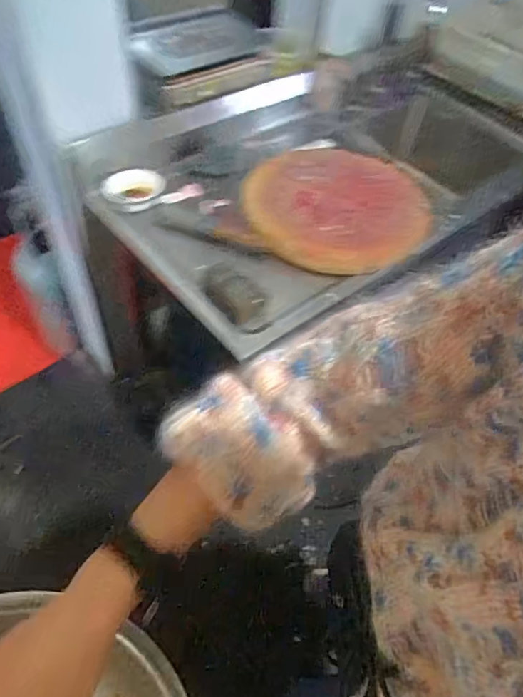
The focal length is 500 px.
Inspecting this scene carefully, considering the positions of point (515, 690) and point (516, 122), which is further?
point (516, 122)

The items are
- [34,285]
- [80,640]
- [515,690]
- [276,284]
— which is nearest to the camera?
[515,690]

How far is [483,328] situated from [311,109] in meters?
1.307

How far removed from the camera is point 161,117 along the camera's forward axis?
1.107 meters

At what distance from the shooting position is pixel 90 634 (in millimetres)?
340

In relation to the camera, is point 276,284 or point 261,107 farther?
point 261,107

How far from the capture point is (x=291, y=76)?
126.3 cm

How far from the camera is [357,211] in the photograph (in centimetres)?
108.0

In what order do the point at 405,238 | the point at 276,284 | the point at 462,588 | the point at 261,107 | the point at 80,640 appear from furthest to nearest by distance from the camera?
the point at 261,107 → the point at 405,238 → the point at 276,284 → the point at 80,640 → the point at 462,588

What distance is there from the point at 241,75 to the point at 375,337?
107.1 centimetres

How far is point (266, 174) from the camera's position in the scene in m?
1.129

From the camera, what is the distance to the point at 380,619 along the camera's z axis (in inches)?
15.75

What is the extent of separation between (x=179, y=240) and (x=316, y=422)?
0.761 metres

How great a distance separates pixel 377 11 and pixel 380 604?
1.768m

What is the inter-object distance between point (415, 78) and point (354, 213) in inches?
23.47

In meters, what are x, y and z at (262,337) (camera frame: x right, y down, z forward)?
(0.002, -0.020, 0.903)

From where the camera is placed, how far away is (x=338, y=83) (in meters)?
1.415

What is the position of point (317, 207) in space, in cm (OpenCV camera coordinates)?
(12.1, -30.3, 107.0)

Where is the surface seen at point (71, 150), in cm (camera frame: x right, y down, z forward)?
(-39.1, -40.8, 102.3)

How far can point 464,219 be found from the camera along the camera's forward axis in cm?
114.2

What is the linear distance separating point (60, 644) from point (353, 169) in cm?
110.8

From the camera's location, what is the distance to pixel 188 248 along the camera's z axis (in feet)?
3.454

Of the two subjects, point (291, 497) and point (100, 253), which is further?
point (100, 253)
